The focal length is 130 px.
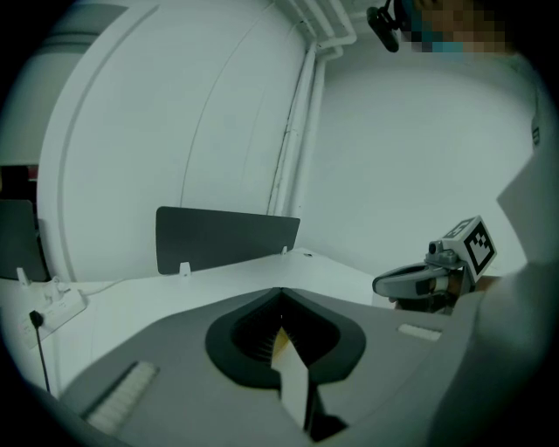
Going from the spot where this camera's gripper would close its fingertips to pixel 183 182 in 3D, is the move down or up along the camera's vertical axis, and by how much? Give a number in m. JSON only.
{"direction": "up", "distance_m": 0.215}

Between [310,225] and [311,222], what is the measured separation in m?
0.029

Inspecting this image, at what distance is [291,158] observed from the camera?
750mm

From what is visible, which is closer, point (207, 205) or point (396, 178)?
point (207, 205)

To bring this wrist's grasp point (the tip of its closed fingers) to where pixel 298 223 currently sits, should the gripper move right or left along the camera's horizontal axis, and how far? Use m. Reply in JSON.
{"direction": "right", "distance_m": 0.124}

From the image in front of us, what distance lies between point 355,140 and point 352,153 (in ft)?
0.351

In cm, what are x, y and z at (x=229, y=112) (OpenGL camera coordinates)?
(-23.2, 52.1, -48.1)

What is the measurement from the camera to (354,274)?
74.1 cm

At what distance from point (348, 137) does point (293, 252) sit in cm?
97.9

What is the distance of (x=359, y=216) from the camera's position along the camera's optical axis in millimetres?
821

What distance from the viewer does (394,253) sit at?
26.77 inches

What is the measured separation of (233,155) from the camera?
574 millimetres

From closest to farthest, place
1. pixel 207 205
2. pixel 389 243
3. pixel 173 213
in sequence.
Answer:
pixel 173 213
pixel 207 205
pixel 389 243

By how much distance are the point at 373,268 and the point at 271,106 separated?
1.235 meters

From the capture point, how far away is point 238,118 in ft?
1.734

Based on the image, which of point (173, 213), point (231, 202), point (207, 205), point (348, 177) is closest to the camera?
point (173, 213)

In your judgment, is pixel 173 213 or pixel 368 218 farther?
pixel 368 218

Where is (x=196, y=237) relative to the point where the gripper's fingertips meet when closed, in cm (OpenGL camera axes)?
(-30.1, 0.4, -30.8)

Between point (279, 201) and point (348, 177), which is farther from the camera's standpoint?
point (348, 177)

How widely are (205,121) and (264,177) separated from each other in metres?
0.426

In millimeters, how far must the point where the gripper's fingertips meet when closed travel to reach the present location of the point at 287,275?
538

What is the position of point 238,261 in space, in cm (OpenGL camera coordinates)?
(-19.3, -18.0, -60.3)

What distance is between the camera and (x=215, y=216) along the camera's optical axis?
0.453 m

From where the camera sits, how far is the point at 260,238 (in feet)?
2.196

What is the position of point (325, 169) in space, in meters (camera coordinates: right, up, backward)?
(0.359, 0.424, -0.954)

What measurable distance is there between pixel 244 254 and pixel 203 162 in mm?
455

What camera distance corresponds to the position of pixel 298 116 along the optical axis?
0.726 m
